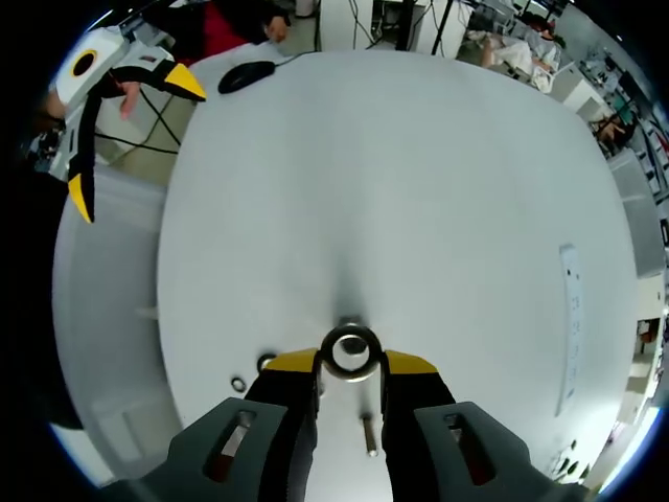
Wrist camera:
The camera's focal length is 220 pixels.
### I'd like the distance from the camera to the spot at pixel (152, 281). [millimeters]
Close to 217 millimeters.

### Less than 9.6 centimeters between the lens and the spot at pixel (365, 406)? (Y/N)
N

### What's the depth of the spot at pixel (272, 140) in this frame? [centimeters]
Looks like 24.4 centimeters.

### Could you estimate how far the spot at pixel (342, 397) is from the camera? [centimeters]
Estimated at 18.2 centimeters.

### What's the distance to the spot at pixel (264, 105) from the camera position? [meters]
It's about 0.261 meters away.

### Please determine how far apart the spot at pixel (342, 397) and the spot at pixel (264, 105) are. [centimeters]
Straight line: 38.8 centimeters.

